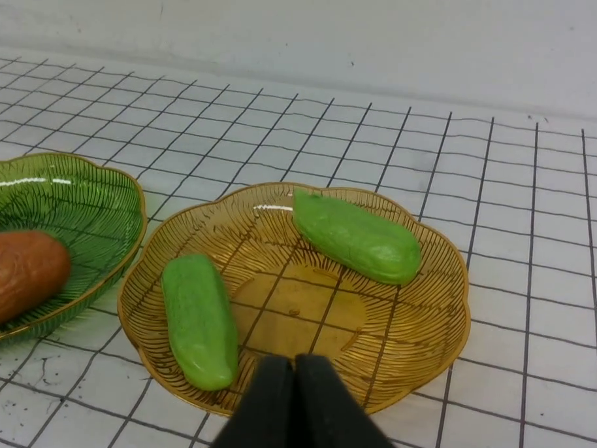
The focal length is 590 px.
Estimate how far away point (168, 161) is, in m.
0.64
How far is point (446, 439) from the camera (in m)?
0.37
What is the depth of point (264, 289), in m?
0.48
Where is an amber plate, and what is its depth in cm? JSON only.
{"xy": [388, 331], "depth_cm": 43.9}
